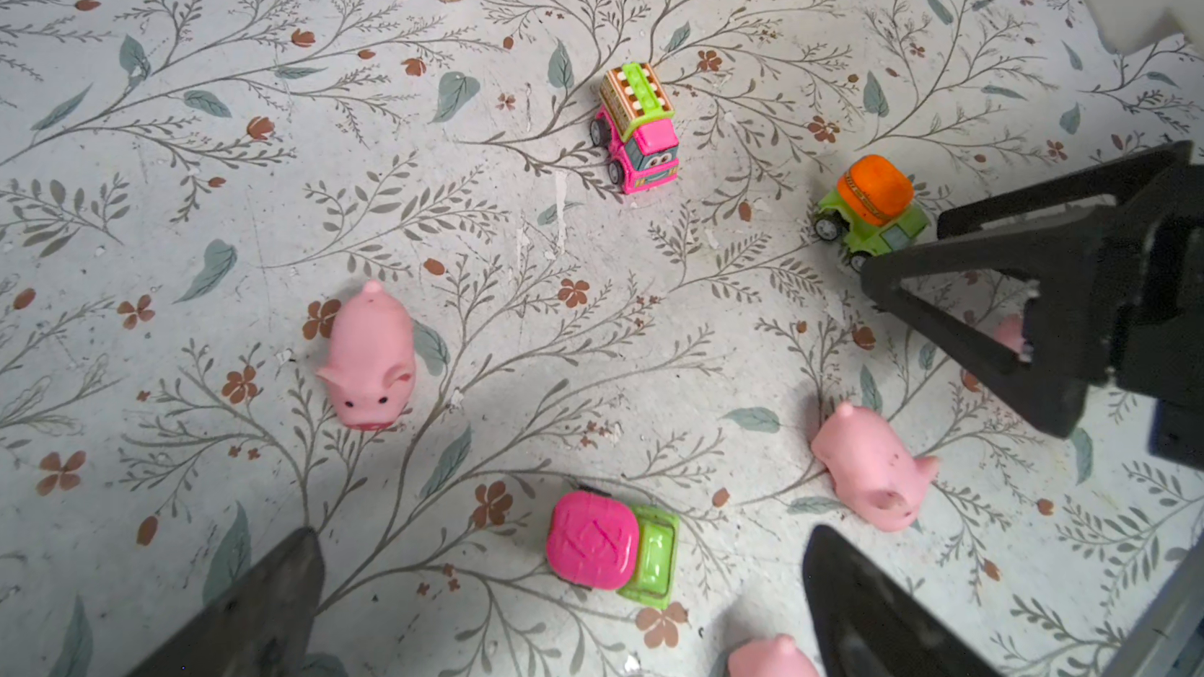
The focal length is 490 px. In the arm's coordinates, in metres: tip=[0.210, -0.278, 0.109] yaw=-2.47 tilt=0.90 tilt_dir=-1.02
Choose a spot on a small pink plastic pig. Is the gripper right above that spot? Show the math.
Small pink plastic pig: at (886, 480)
Where the gripper would land: (518, 536)
Offset right in the image ≈ 0.138 m
Offset up in the image ≈ 0.017 m
Image right, in the arm's axes = (cos(yaw), sin(yaw)) = (cos(-2.47), sin(-2.47)) = (-0.783, -0.622)
Image up, in the arm's axes = (-sin(yaw), cos(yaw)) = (0.622, -0.783)
Move = offset right × image right + offset up × image up = 0.138 × (-0.783, -0.622) + 0.017 × (0.622, -0.783) = (-0.097, -0.099) m
New position = tip + move = (0.210, -0.278) + (-0.097, -0.099) = (0.113, -0.377) m
Length of the move = √((-0.097)² + (-0.099)²) = 0.139 m
Lined up (within 0.02 m)? 0.139 ≥ 0.02, so no
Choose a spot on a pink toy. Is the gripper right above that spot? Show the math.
Pink toy: at (592, 540)
Where the gripper would land: (518, 536)
Offset right in the image ≈ 0.021 m
Offset up in the image ≈ 0.000 m
Image right, in the arm's axes = (cos(yaw), sin(yaw)) = (cos(-2.47), sin(-2.47)) = (-0.783, -0.622)
Image up, in the arm's axes = (-sin(yaw), cos(yaw)) = (0.622, -0.783)
Move = offset right × image right + offset up × image up = 0.021 × (-0.783, -0.622) + 0.000 × (0.622, -0.783) = (-0.016, -0.013) m
New position = tip + move = (0.210, -0.278) + (-0.016, -0.013) = (0.194, -0.291) m
Length of the move = √((-0.016)² + (-0.013)²) = 0.021 m
Lined up (within 0.02 m)? 0.021 ≥ 0.02, so no
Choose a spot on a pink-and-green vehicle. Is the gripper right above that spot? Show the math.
Pink-and-green vehicle: at (630, 125)
Where the gripper would land: (518, 536)
Offset right in the image ≈ 0.044 m
Offset up in the image ≈ 0.157 m
Image right, in the arm's axes = (cos(yaw), sin(yaw)) = (cos(-2.47), sin(-2.47)) = (-0.783, -0.622)
Image up, in the arm's axes = (-sin(yaw), cos(yaw)) = (0.622, -0.783)
Move = offset right × image right + offset up × image up = 0.044 × (-0.783, -0.622) + 0.157 × (0.622, -0.783) = (0.063, -0.150) m
New position = tip + move = (0.210, -0.278) + (0.063, -0.150) = (0.273, -0.428) m
Length of the move = √(0.063² + (-0.150)²) = 0.163 m
Lined up (within 0.02 m)? 0.163 ≥ 0.02, so no
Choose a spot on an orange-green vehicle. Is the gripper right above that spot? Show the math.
Orange-green vehicle: at (866, 213)
Where the gripper would land: (518, 536)
Offset right in the image ≈ 0.158 m
Offset up in the image ≈ 0.127 m
Image right, in the arm's axes = (cos(yaw), sin(yaw)) = (cos(-2.47), sin(-2.47)) = (-0.783, -0.622)
Image up, in the arm's axes = (-sin(yaw), cos(yaw)) = (0.622, -0.783)
Move = offset right × image right + offset up × image up = 0.158 × (-0.783, -0.622) + 0.127 × (0.622, -0.783) = (-0.045, -0.198) m
New position = tip + move = (0.210, -0.278) + (-0.045, -0.198) = (0.165, -0.476) m
Length of the move = √((-0.045)² + (-0.198)²) = 0.203 m
Lined up (within 0.02 m)? 0.203 ≥ 0.02, so no
